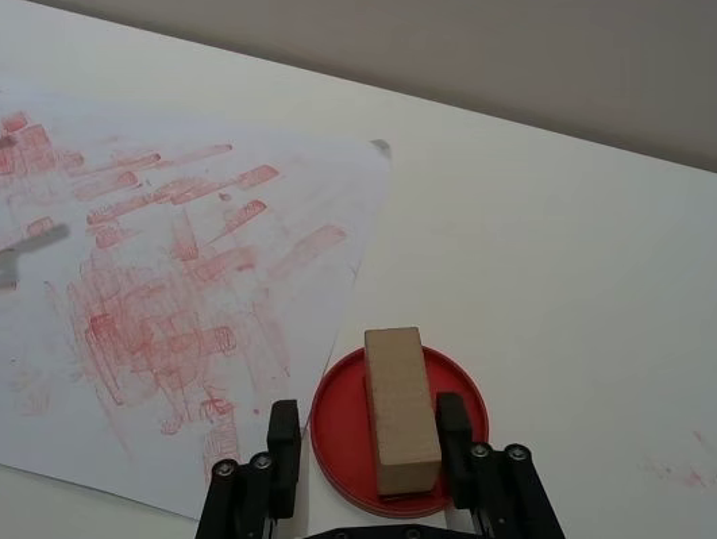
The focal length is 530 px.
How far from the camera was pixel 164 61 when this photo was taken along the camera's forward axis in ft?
1.073

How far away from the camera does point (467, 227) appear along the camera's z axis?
256 millimetres

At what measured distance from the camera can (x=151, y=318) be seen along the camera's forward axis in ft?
0.755

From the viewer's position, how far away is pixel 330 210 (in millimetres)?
263

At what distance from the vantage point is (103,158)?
0.283 metres

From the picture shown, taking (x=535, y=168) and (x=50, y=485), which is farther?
(x=535, y=168)

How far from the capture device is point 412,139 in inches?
11.40

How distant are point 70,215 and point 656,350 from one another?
10.88 inches

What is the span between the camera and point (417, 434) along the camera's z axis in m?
0.162

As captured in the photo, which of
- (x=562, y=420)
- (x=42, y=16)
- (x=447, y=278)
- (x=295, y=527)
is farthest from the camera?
(x=42, y=16)

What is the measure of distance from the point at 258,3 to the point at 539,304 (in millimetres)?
251

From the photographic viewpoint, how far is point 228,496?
0.454 feet

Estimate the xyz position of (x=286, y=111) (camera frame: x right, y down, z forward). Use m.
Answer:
(-0.041, -0.090, 0.305)

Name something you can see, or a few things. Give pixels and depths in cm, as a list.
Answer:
- stamp (400,408): 16.5 cm
- paper (126,266): 24.5 cm

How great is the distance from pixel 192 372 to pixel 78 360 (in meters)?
0.049

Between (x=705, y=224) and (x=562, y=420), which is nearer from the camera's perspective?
(x=562, y=420)

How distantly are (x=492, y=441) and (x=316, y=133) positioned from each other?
0.184 metres

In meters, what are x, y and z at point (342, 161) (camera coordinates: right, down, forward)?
(-0.009, -0.057, 0.281)
